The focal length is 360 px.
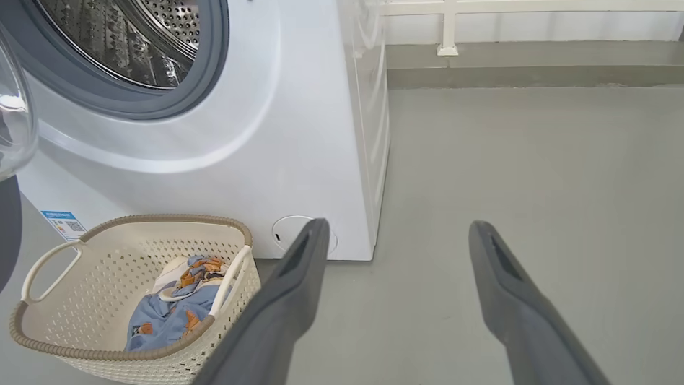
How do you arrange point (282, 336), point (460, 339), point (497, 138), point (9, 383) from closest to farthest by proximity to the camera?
point (282, 336), point (460, 339), point (9, 383), point (497, 138)

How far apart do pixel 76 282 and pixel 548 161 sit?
887mm

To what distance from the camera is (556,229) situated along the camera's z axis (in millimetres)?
612

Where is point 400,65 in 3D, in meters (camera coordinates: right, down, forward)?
(0.182, -0.392, 1.078)

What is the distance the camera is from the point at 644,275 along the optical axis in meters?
0.515

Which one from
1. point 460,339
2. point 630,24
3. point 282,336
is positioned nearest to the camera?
point 282,336

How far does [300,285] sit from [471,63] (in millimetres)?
1136

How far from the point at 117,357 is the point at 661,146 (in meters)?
1.062

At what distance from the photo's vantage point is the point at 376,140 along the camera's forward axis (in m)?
0.609

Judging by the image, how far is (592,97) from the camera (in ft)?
3.070

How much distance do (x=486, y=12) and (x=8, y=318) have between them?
130.7 cm

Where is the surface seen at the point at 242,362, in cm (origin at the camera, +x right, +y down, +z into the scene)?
(-1.6, 2.8, 6.3)

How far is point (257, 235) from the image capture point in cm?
59.9

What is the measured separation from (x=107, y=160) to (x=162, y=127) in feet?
0.367

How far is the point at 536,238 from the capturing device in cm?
60.5

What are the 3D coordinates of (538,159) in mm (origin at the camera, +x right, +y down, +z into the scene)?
(445, -72, 763)

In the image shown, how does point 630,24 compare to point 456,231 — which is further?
point 630,24

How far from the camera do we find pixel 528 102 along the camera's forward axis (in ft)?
3.160

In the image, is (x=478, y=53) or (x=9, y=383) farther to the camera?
(x=478, y=53)

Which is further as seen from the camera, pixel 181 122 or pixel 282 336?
pixel 181 122

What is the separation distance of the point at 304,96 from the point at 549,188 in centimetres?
55.2

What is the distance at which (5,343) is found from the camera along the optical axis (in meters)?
0.626

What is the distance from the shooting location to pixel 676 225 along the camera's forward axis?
1.875ft
